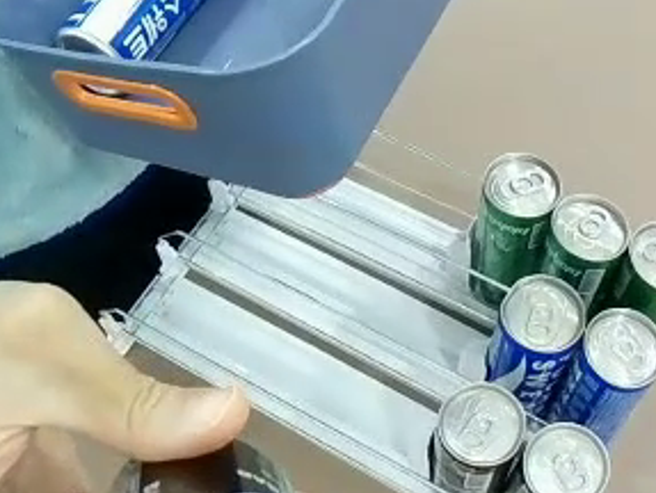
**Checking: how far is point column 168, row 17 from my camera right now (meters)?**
0.448 meters

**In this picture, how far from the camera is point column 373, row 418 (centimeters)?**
59.6 centimeters

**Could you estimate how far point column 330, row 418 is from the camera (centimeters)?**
59.7 centimeters

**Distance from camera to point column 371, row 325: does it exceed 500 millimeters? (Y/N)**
Y

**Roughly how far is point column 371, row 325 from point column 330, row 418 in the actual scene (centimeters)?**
8.3 centimeters

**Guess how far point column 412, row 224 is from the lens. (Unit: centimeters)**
68.3 centimeters

